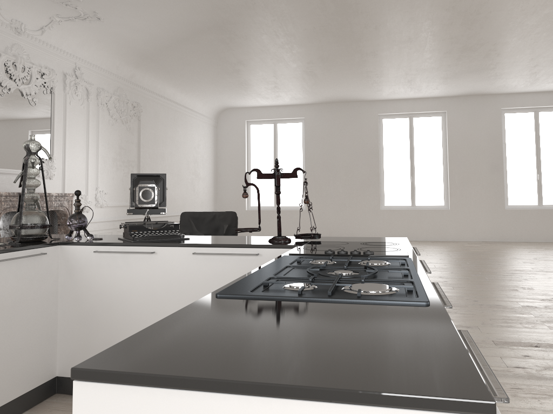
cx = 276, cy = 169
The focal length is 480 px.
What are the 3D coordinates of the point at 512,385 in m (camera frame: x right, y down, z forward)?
(1.42, 1.30, 2.86)

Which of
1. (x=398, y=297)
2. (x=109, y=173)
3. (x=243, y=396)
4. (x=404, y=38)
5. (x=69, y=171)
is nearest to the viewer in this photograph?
(x=243, y=396)

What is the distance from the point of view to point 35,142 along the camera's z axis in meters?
2.93

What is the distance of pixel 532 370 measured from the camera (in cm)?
311

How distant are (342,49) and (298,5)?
2.20 metres

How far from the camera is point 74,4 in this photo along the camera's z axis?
6512 millimetres

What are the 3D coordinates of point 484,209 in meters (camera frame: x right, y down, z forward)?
(5.39, 1.07, 12.36)

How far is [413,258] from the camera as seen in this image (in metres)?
1.92

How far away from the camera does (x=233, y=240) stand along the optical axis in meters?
2.83

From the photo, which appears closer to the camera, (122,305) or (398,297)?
(398,297)

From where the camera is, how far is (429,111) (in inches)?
505

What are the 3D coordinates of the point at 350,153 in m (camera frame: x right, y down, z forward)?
(2.04, -0.43, 13.22)

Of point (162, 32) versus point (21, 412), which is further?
point (162, 32)

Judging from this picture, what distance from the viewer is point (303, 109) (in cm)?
1359

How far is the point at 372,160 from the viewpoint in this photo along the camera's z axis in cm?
1307

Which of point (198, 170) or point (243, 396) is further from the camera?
point (198, 170)

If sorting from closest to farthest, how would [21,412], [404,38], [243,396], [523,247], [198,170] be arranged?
[243,396] → [21,412] → [404,38] → [523,247] → [198,170]

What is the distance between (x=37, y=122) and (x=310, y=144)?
795 cm

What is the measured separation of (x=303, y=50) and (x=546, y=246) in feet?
23.7

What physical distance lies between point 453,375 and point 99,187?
8.25 meters

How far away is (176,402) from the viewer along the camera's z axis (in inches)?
26.1

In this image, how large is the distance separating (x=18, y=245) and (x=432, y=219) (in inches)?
451

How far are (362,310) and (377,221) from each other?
12.2 meters
